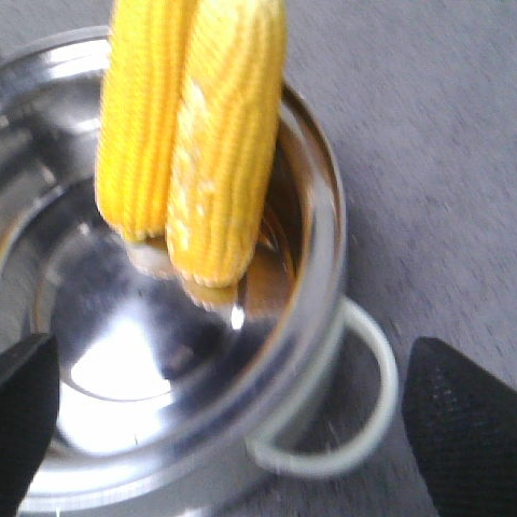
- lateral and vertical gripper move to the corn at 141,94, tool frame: left: 45 mm, up: 44 mm
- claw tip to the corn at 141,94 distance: 180 mm
